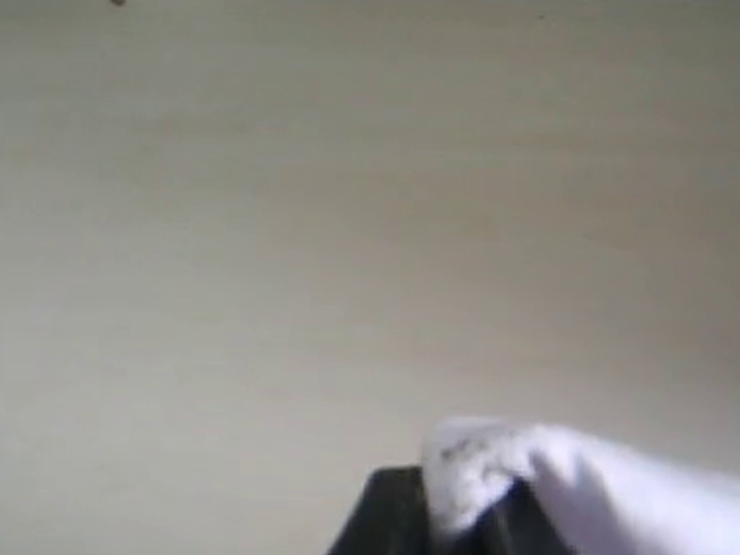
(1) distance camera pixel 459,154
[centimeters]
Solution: 40.3
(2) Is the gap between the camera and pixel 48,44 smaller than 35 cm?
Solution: no
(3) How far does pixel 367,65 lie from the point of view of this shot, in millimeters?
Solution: 452
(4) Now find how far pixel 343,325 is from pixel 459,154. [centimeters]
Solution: 9.7
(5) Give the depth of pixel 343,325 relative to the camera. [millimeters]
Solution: 353
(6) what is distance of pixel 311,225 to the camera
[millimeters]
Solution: 389
